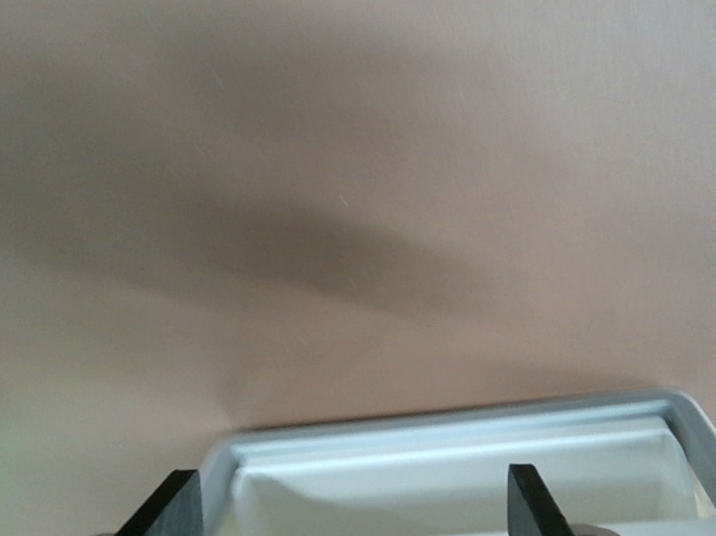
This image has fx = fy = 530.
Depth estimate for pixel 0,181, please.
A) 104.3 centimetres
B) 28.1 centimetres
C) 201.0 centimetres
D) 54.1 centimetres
B) 28.1 centimetres
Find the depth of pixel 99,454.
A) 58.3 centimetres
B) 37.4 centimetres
B) 37.4 centimetres
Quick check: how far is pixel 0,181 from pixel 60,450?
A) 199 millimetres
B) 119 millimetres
A) 199 millimetres
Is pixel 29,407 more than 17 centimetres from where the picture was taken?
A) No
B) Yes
B) Yes
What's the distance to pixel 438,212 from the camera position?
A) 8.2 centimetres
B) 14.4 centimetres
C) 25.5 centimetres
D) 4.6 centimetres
C) 25.5 centimetres
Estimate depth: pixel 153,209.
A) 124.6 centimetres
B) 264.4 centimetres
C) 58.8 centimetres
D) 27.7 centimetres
D) 27.7 centimetres
